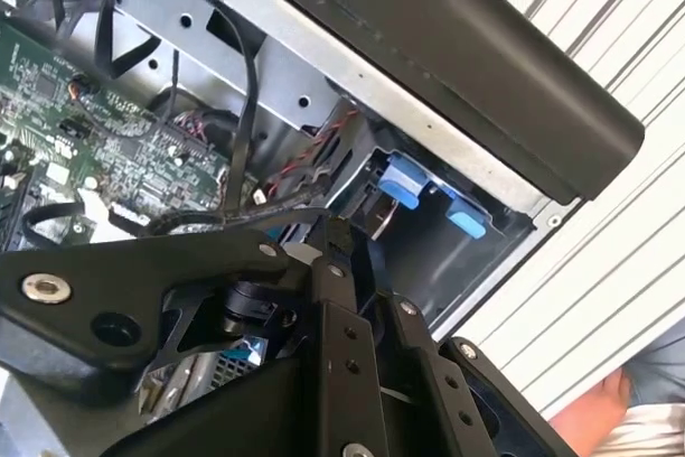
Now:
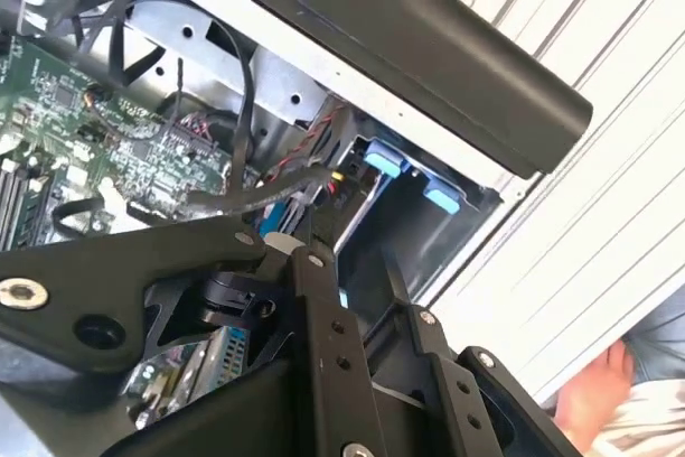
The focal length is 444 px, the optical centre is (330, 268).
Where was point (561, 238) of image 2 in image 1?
[570, 259]
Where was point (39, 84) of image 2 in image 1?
[18, 72]
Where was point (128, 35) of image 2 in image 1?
[117, 21]
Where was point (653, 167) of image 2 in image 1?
[669, 190]
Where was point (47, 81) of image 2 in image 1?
[27, 68]
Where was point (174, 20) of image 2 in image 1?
[170, 7]
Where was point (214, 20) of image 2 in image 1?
[217, 9]
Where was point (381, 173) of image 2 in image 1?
[398, 189]
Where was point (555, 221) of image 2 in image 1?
[565, 241]
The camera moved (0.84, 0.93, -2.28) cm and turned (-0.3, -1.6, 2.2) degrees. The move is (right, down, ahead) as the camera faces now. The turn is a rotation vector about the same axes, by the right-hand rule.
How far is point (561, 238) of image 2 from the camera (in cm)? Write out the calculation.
In image 1: (570, 259)
Lens distortion: small
Corrected for the turn = (570, 259) rotated by (0.3, 1.6, -2.2) degrees = (586, 247)
Disparity in x = 586 − 561 = 25 px
Pixels from centre = 586 − 330 = 256 px
Depth = (focal length × move right − pixels from centre × move ahead) / disparity = (444 × 0.84 − 256 × (-2.28)) / 25 = (372.96 − (-583.68)) / 25 = 956.64 / 25 = 38.3 cm
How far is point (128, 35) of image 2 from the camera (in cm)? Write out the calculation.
In image 1: (117, 21)
Lens distortion: small
Corrected for the turn = (117, 21) rotated by (0.3, 1.6, -2.2) degrees = (122, 29)
Disparity in x = 122 − 128 = -6 px, too small to triangulate
Estimated depth ≈ 29.9 cm
